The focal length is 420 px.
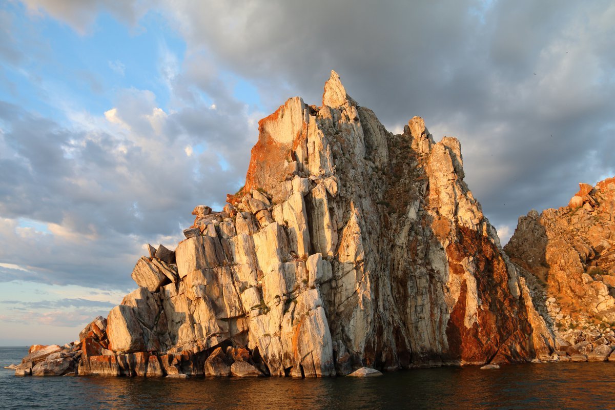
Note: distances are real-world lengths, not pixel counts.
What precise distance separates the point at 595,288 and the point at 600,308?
12.5ft

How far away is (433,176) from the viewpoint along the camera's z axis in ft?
259

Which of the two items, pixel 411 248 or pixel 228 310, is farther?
pixel 411 248

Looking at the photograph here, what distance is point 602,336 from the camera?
220ft

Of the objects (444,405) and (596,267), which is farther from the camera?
(596,267)

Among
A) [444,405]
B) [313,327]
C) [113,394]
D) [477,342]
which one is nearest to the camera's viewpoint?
[444,405]

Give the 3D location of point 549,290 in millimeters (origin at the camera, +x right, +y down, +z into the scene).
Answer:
(45237, 15941, 78250)

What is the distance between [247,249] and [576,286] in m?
59.2

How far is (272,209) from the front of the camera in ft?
221

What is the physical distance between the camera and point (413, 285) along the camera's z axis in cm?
6894

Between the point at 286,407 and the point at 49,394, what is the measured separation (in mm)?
28195

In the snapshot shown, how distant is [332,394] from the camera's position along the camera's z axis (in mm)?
39469

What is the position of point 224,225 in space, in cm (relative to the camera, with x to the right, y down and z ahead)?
(-1292, 316, 6538)

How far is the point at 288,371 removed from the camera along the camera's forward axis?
54781 mm

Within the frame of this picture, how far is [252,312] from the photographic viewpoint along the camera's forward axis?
5766 centimetres

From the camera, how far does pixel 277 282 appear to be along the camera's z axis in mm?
57375

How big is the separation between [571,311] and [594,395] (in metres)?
41.5

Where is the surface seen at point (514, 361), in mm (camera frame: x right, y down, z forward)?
(31519, 23864, 63844)

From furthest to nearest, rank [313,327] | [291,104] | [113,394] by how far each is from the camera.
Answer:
[291,104] → [313,327] → [113,394]

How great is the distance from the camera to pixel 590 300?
238 ft

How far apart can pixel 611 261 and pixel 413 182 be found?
39.9m

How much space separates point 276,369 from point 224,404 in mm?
19432

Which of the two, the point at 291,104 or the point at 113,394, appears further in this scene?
the point at 291,104
